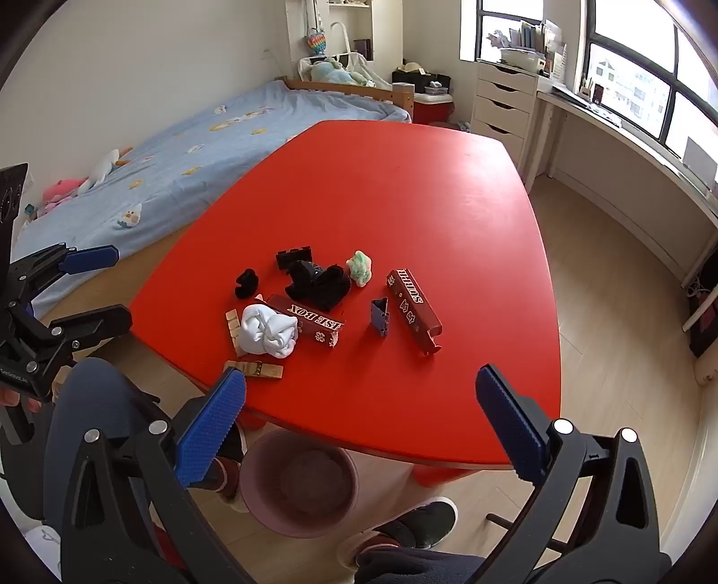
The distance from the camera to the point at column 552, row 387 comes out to 19.9 cm.
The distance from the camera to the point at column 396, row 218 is 35.9 cm.
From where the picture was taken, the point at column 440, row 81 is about 161.2 cm away.
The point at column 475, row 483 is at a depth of 50.4 cm.
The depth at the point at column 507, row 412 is 7.8 cm.
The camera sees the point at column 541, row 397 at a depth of 19.5 cm.
